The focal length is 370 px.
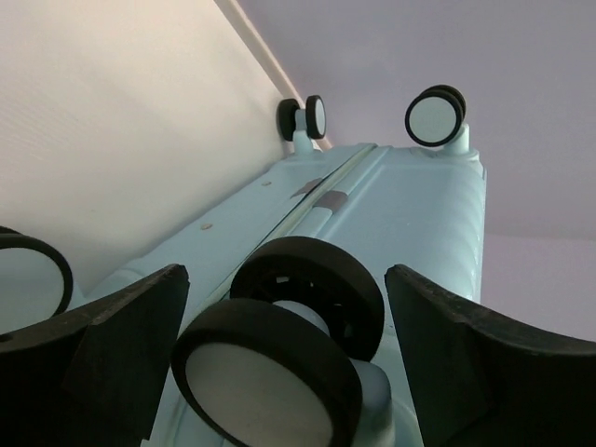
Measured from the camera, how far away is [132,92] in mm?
272

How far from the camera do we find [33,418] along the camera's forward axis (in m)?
0.067

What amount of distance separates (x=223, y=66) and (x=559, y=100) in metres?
0.403

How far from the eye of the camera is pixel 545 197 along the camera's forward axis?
678 mm

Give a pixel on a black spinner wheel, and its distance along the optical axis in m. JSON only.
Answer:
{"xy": [279, 363], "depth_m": 0.093}

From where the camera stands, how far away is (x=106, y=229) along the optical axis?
10.27 inches

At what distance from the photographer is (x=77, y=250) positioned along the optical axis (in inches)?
9.57

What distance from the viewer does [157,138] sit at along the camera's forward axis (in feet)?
0.973

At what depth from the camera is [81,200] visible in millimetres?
244

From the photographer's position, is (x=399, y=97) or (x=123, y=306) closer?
(x=123, y=306)

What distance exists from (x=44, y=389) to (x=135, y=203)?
0.233m

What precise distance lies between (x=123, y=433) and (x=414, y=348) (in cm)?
8.8

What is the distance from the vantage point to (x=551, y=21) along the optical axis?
34.6cm

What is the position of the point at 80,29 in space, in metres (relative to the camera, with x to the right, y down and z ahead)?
(-0.143, -0.129, 0.234)

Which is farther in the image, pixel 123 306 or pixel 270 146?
pixel 270 146

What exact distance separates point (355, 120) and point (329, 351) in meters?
0.506

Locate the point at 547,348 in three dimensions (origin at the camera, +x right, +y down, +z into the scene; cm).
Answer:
(4.1, 2.0, 6.0)

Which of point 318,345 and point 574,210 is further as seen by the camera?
point 574,210
